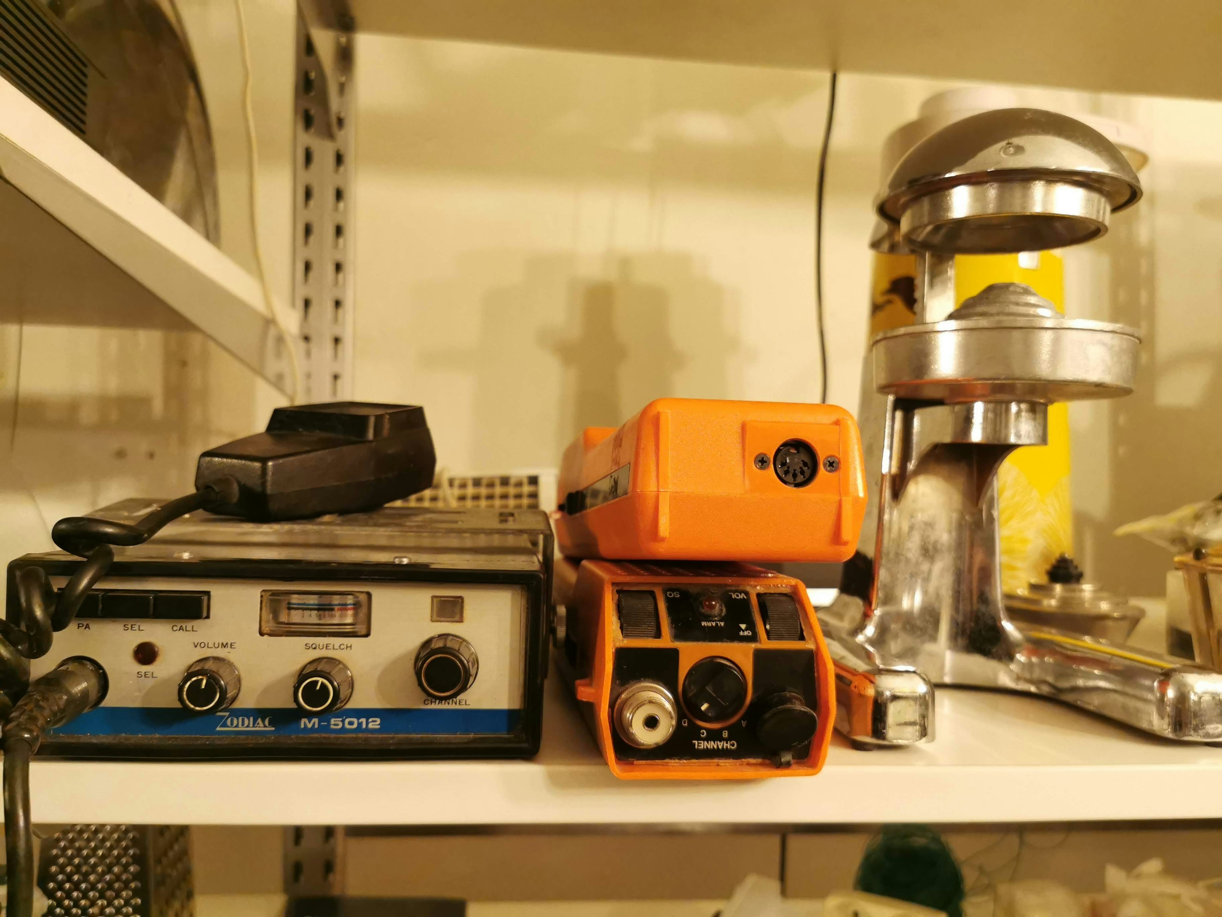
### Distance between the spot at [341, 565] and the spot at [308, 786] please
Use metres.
0.084 m

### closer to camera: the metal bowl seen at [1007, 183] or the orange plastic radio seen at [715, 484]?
The orange plastic radio

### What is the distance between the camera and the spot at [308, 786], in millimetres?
378 mm

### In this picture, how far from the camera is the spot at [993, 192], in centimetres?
45.0 cm

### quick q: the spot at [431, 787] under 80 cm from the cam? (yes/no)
Yes

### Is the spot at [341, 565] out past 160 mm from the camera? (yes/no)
Yes

